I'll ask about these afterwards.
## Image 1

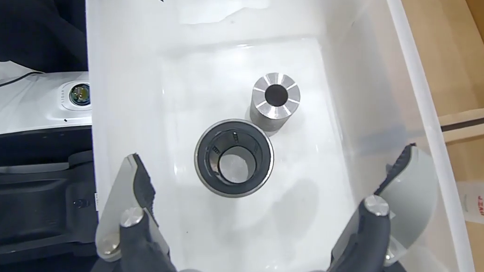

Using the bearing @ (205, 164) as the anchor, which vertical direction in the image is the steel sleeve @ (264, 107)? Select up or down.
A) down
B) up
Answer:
B) up
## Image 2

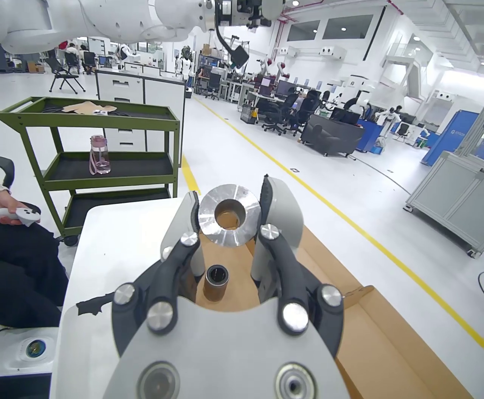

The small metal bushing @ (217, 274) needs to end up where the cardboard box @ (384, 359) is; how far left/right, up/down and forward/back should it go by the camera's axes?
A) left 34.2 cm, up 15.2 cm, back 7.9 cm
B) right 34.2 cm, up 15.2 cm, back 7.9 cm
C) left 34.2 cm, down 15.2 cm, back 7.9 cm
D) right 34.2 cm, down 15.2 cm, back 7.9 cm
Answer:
D) right 34.2 cm, down 15.2 cm, back 7.9 cm
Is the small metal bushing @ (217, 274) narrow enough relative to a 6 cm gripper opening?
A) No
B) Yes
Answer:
B) Yes
